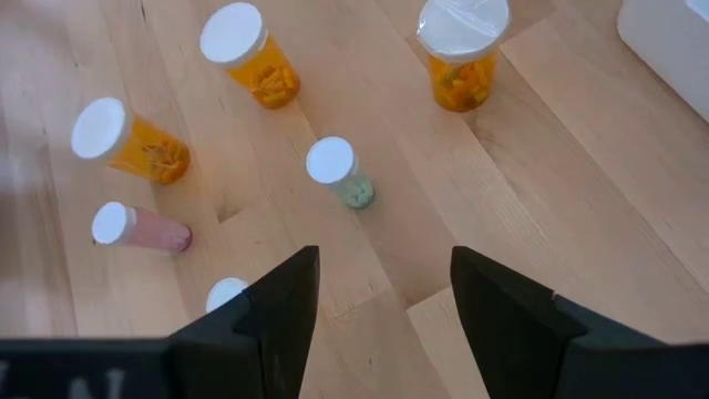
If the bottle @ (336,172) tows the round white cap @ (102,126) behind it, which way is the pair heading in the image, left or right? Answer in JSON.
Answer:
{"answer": "right"}
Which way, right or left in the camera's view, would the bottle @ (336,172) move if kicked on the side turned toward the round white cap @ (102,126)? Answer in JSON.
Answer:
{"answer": "right"}
